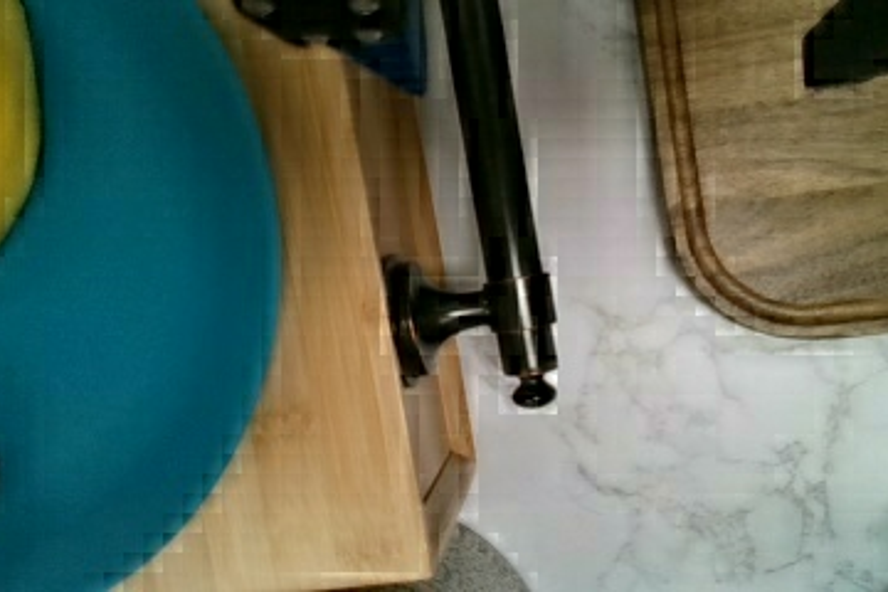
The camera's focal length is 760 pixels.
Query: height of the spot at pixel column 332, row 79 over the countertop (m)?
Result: 0.129 metres.
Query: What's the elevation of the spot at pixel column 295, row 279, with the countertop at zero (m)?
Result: 0.131 metres.
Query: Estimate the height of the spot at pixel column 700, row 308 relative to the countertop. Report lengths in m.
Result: 0.000 metres.
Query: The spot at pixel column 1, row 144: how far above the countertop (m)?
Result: 0.154 metres.
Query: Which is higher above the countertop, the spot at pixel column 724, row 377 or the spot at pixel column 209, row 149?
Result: The spot at pixel column 209, row 149.
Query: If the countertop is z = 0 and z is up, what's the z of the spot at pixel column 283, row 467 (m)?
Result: 0.132 metres.
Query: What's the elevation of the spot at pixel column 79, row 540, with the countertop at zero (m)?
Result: 0.144 metres.
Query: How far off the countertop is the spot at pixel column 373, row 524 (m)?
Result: 0.132 metres.
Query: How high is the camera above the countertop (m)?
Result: 0.365 metres.
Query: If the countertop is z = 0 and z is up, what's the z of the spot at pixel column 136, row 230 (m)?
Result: 0.134 metres.
